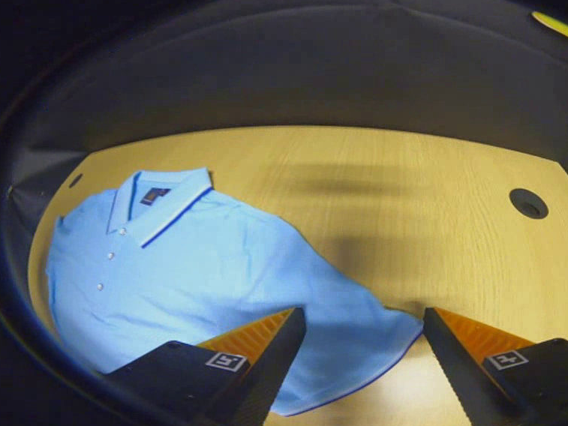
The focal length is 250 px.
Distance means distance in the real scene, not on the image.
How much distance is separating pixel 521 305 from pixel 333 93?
0.355 meters

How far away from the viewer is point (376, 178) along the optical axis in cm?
24.9

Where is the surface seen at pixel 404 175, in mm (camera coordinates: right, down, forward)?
(135, -51, 247)

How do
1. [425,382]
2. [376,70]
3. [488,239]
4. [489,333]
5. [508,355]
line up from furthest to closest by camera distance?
[376,70]
[488,239]
[425,382]
[489,333]
[508,355]

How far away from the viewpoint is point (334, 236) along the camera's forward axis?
21.3 cm

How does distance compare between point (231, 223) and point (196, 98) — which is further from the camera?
point (196, 98)

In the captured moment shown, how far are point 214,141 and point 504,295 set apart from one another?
43.2 cm

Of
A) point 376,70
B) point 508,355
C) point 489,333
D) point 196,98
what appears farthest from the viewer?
point 196,98

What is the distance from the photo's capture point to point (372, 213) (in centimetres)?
22.1

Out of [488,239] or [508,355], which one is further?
[488,239]

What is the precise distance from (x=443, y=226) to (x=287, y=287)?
162 mm

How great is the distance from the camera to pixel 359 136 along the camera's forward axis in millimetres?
305

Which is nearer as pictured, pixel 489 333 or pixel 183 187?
pixel 489 333

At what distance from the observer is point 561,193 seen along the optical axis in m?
0.172

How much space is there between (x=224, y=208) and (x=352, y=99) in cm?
22.2

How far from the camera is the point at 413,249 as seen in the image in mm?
188

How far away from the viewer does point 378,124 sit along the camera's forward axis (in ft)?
1.027

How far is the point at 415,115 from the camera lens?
10.77 inches

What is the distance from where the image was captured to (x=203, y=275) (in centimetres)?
20.1

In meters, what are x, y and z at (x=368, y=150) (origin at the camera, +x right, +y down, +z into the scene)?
(0.103, -0.093, 0.283)

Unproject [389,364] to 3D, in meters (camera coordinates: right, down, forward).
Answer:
(0.062, 0.117, 0.120)

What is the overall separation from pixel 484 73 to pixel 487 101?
55 millimetres

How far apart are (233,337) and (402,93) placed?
0.329m
